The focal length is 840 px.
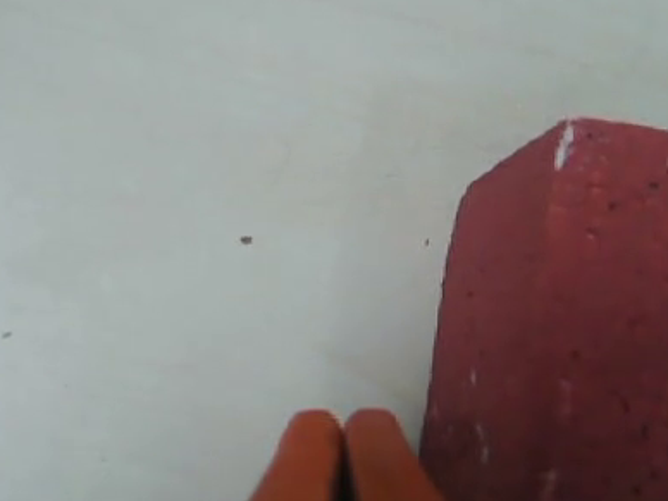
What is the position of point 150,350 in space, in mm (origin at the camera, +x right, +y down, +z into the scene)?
(-35, 19, 163)

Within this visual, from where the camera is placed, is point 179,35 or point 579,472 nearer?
point 579,472

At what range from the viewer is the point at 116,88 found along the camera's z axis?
17.0 centimetres

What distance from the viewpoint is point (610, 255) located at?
113mm

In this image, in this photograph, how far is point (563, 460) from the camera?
0.105 metres

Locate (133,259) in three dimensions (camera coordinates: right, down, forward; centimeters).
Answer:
(-3.9, 0.2, 16.5)

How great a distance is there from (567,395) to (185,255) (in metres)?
0.086

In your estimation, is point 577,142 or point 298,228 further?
point 298,228

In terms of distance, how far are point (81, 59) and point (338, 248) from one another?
0.064 m

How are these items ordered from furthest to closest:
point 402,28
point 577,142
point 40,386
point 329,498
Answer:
point 402,28, point 40,386, point 577,142, point 329,498

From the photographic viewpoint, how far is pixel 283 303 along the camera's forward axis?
6.66 inches

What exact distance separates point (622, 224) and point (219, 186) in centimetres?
8.4

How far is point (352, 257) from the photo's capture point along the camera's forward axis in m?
0.173

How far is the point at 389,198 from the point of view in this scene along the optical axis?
6.97 inches

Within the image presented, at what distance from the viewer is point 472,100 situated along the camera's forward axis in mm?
184

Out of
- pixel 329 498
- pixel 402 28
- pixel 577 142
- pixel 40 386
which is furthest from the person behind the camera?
pixel 402 28

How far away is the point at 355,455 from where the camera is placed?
0.100 m

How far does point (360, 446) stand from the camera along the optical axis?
10.2cm

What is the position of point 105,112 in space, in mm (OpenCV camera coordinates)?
(-45, -27, 169)

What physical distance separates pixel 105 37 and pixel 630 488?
128mm

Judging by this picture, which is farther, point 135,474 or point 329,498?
point 135,474

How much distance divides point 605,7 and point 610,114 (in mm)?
25

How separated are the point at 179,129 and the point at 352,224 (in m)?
0.040
